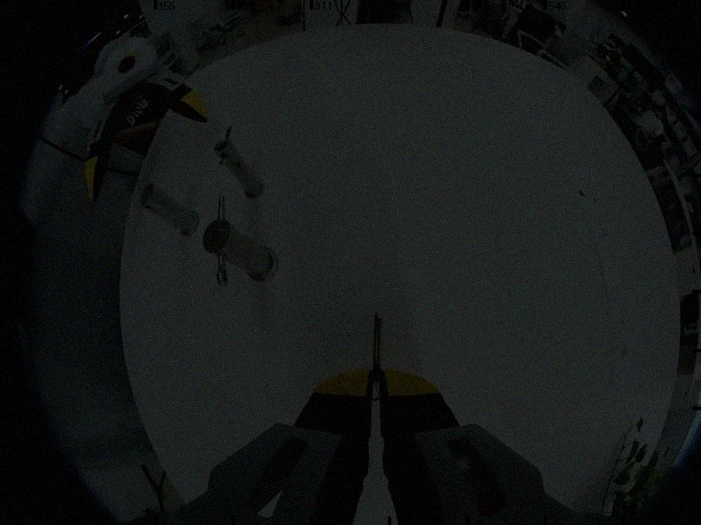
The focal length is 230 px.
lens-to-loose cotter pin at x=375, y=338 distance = 15.3 centimetres.
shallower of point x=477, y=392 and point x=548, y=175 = Point x=477, y=392.
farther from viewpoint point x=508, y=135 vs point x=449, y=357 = Point x=508, y=135.
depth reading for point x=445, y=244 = 16.9 centimetres.
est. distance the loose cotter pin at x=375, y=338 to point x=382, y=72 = 31.0 centimetres.
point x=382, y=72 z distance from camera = 22.3 centimetres.
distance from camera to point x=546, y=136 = 20.9 centimetres.
